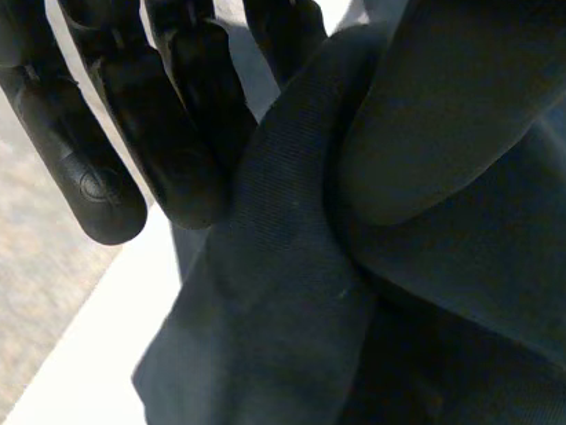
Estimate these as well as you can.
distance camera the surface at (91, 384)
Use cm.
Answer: 49.0
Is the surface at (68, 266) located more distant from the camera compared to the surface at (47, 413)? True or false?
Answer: True
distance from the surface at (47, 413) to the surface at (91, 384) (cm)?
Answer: 6.5
